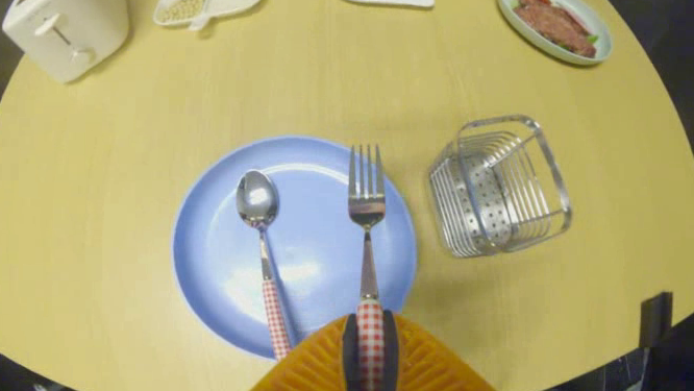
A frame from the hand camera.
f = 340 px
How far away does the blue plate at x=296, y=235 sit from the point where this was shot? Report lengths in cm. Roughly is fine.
29 cm

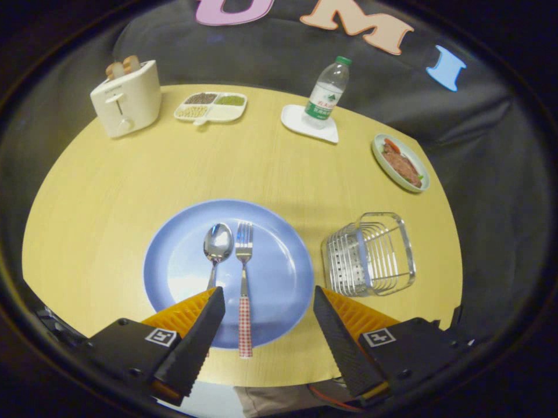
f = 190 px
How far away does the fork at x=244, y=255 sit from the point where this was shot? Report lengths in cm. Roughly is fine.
23 cm

